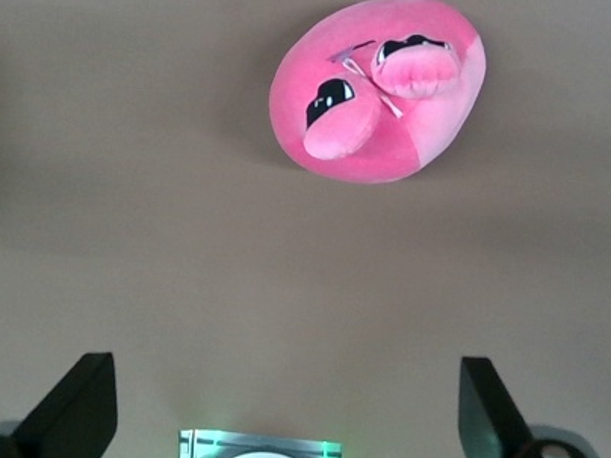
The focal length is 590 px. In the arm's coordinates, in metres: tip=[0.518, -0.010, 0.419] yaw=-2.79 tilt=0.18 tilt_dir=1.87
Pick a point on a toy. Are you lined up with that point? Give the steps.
Toy: at (375, 88)
Going straight down, the gripper lands at: (316, 146)
Gap right in the picture ≈ 0.040 m
Gap up in the picture ≈ 0.034 m
Picture right, in the arm's axes = (cos(yaw), sin(yaw)) = (cos(-2.79), sin(-2.79)) = (-0.939, -0.344)
Picture up, in the arm's axes = (-sin(yaw), cos(yaw)) = (0.344, -0.939)
Move = gap right × picture right + gap up × picture up = 0.040 × (-0.939, -0.344) + 0.034 × (0.344, -0.939) = (-0.026, -0.046) m
Goal = tip + move = (0.518, -0.010) + (-0.026, -0.046) = (0.492, -0.056) m
Distance to move = √((-0.026)² + (-0.046)²) = 0.053 m
Lined up (within 0.02 m)? 0.053 ≥ 0.02, so no
